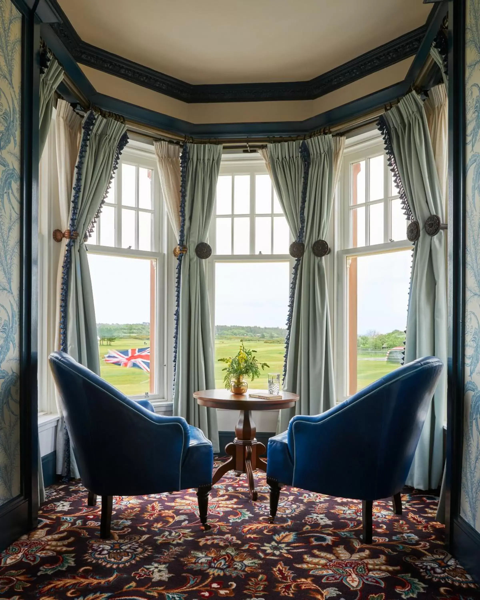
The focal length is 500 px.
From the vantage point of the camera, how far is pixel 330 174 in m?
4.40

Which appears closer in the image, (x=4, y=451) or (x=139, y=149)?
(x=4, y=451)

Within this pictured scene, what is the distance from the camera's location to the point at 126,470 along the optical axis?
2.72 meters

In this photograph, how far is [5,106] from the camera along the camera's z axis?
263cm

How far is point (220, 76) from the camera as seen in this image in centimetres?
450

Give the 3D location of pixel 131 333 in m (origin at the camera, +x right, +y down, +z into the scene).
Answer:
(-0.99, 0.31, 4.56)

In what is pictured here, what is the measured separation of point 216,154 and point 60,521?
3267 millimetres

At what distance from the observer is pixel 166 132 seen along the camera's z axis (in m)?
4.55

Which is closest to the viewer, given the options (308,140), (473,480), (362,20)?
(473,480)

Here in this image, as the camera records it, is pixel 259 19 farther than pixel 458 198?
Yes

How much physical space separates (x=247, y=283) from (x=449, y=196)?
2.47 m

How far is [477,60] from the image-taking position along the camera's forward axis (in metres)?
2.42

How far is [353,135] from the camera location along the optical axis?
14.3 ft

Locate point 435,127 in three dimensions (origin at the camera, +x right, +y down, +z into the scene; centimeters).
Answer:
(146, -129, 370)

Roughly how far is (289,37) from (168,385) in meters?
3.12

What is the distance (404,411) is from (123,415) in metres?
1.50

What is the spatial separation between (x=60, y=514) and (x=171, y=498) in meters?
0.74

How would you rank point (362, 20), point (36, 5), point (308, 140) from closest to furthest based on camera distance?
point (36, 5) < point (362, 20) < point (308, 140)

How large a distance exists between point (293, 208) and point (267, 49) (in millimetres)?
1322

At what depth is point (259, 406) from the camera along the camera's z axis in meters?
3.43

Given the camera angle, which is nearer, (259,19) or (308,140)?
(259,19)

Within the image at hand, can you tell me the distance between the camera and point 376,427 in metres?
2.63

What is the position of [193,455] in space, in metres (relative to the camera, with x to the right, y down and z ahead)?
(-0.27, 0.89, 2.84)
